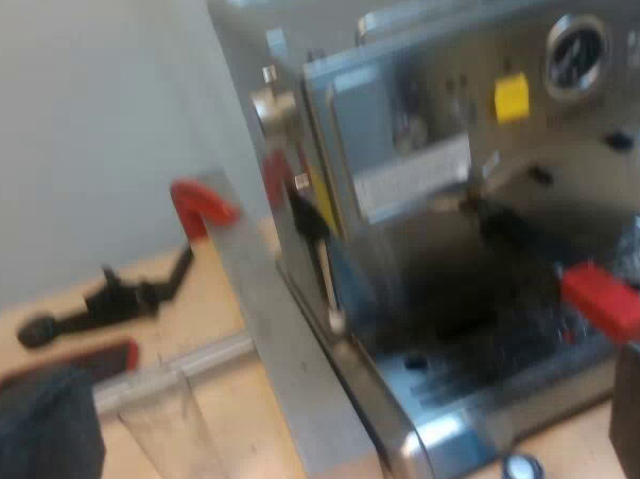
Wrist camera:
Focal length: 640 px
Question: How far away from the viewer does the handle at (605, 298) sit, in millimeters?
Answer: 319 mm

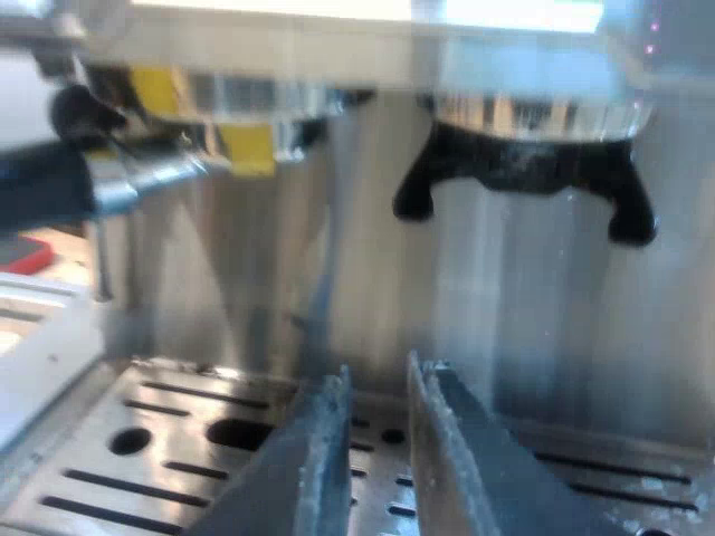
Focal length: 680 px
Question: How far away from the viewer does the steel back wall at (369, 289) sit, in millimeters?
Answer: 320 mm

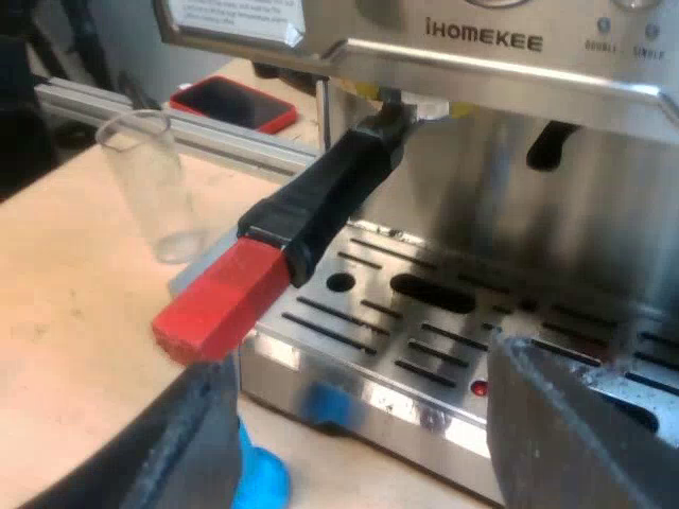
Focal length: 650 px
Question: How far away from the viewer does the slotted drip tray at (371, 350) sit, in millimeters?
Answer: 371 mm

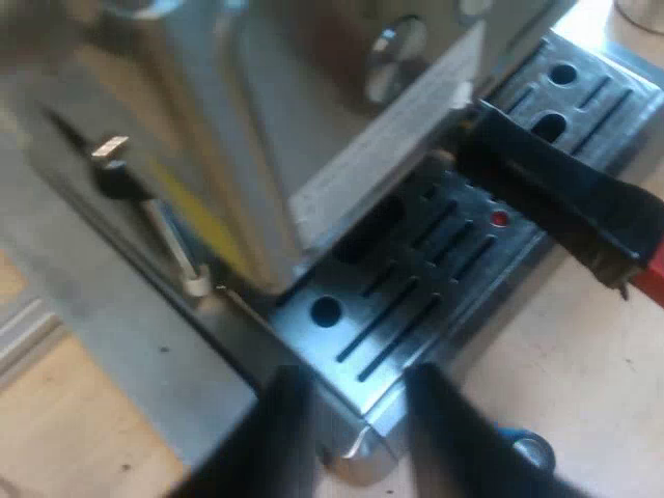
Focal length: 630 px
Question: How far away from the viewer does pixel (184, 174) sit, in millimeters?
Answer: 133 mm

